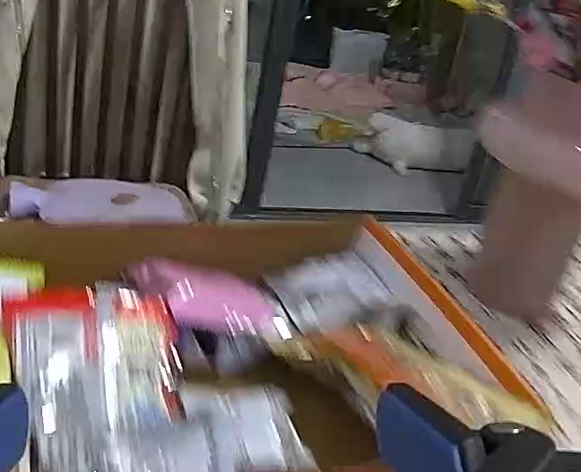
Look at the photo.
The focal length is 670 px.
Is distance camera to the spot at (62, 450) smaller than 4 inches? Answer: No.
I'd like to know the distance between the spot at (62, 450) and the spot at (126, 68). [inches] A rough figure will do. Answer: Just about 40 inches.
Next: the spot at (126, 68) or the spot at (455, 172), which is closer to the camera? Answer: The spot at (126, 68) is closer.
